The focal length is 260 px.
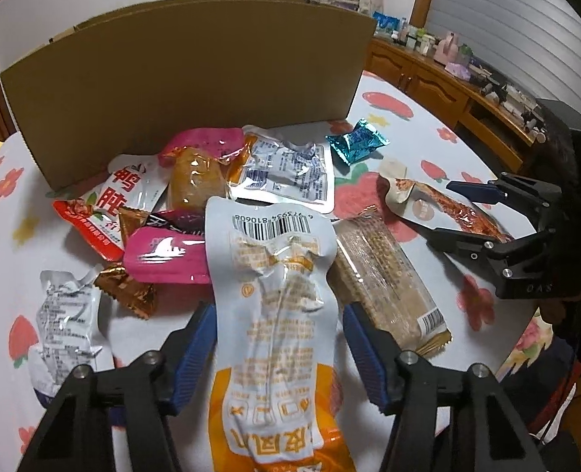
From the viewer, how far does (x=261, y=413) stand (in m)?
0.084

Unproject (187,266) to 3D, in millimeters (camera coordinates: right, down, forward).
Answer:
(-48, 14, 113)

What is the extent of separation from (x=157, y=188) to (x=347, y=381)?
0.167 metres

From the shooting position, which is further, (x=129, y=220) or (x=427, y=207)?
(x=427, y=207)

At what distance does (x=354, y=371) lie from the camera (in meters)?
0.117

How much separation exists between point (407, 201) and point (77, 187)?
0.266 m

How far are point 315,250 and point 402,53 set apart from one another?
153.5 cm

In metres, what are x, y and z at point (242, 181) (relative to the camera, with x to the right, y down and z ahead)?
(-0.033, -0.037, 0.173)

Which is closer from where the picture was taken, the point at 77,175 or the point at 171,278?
the point at 171,278

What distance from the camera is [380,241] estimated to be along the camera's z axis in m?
0.142

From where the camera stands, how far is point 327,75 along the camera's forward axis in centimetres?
20.0

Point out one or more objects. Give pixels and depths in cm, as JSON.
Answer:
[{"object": "white-and-orange pouch", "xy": [280, 339], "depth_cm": 10.1}, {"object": "pink pack", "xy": [166, 251], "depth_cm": 11.2}, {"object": "red-and-white pouch", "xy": [103, 209], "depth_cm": 13.6}, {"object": "brown cracker pack", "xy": [385, 280], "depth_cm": 12.7}, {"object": "tall cardboard box", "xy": [187, 87], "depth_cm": 15.4}, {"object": "silver sachet", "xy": [288, 171], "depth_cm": 17.7}]

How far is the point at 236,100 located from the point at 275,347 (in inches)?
7.12

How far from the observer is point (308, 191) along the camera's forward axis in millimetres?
180

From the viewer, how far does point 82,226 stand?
11.7 centimetres

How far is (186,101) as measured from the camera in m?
0.164

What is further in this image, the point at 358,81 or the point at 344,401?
the point at 358,81

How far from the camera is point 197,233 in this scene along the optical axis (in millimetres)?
127
